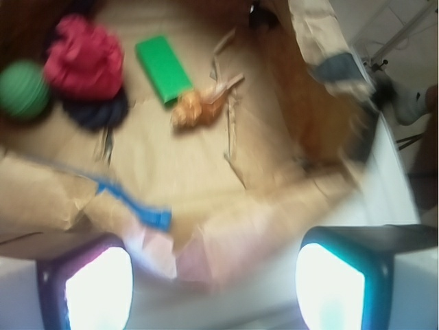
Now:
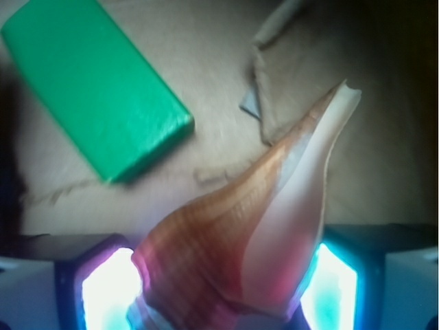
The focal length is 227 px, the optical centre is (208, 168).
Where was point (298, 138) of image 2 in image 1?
[228, 82]
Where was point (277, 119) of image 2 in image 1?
[222, 77]
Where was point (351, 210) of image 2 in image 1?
[250, 110]
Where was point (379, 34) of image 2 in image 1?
[263, 47]
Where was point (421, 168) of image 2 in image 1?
[281, 96]
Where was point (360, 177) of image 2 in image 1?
[254, 98]
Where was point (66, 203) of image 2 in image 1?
[147, 102]
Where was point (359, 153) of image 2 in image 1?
[253, 90]
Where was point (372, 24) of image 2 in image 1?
[260, 43]
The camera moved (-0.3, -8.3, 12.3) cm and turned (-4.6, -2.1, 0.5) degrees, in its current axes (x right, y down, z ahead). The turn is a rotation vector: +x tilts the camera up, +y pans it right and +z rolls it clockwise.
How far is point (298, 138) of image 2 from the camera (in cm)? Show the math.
Same point in image 1: (228, 82)
Lens distortion: small
Without the rotation = (228, 82) rotated by (4.6, 2.1, -0.5) degrees = (236, 60)
Disparity in y = 60 - 138 = -78 px
Pixels from centre = 60 - 168 = -108 px
Depth = (focal length * move down - pixels from centre * move ahead) / disparity = (227 * (-8.3) - (-108) * 12.3) / (-78) = (-1884.1 - (-1328.4)) / (-78) = -555.7 / (-78) = 7.1 cm
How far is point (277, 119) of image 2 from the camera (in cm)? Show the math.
Same point in image 1: (222, 77)
Lens distortion: small
Without the rotation = (222, 77) rotated by (4.6, 2.1, -0.5) degrees = (230, 55)
Disparity in y = 55 - 119 = -64 px
Pixels from centre = 55 - 168 = -113 px
Depth = (focal length * move down - pixels from centre * move ahead) / disparity = (227 * (-8.3) - (-113) * 12.3) / (-64) = (-1884.1 - (-1389.9)) / (-64) = -494.2 / (-64) = 7.7 cm
